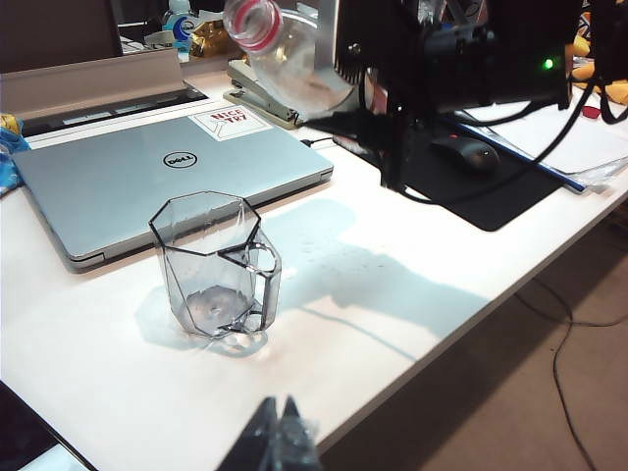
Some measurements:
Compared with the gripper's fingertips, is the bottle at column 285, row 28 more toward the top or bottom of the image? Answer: top
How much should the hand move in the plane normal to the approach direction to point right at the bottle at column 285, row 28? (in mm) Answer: left: 18 millimeters / up: 56 millimeters
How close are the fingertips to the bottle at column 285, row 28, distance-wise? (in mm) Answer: roughly 273 millimeters
